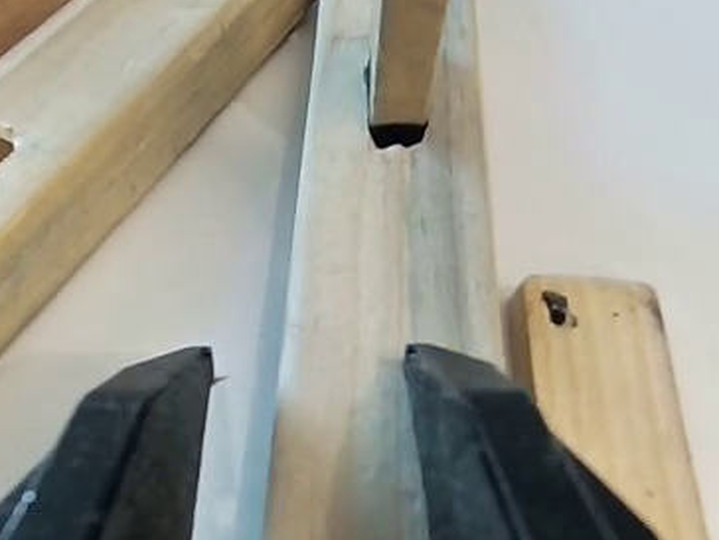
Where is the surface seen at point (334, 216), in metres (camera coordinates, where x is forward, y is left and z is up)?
(0.116, 0.005, 0.010)

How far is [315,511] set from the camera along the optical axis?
0.086 metres

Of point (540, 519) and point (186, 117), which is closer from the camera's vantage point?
point (540, 519)

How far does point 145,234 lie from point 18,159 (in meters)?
0.029

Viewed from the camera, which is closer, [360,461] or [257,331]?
[360,461]

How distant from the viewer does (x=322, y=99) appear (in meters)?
0.131

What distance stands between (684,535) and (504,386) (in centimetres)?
4.6

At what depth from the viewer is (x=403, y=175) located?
4.81 inches

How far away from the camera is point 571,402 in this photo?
10.8 cm

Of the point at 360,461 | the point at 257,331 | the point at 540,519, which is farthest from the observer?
the point at 257,331

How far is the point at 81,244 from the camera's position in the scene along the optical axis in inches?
5.01

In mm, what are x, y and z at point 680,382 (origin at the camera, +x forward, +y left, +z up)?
(122, -64, -23)

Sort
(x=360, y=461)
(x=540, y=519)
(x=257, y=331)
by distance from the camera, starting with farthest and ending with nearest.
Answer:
1. (x=257, y=331)
2. (x=360, y=461)
3. (x=540, y=519)

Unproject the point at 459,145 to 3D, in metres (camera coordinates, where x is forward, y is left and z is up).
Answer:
(0.128, -0.020, 0.025)

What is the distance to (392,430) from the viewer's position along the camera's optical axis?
94 millimetres

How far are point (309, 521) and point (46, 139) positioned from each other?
0.091 metres

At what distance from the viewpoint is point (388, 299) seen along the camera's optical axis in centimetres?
10.7

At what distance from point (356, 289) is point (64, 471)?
0.193 ft

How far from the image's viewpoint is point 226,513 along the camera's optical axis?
0.340ft

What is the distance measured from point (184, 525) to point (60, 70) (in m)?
0.103

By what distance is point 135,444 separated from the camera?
6.6cm

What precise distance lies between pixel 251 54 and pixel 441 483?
0.413 ft
